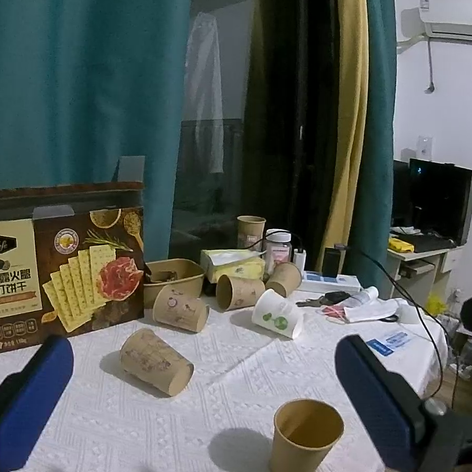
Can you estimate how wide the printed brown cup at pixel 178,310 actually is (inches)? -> 2.5 inches.
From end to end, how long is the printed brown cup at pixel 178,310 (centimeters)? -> 9.6 centimeters.
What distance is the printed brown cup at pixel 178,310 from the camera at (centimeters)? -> 55.8 centimeters.
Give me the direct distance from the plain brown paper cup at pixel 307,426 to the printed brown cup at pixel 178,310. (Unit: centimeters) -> 31.2 centimeters.
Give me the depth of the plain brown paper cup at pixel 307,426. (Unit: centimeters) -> 30.2 centimeters.
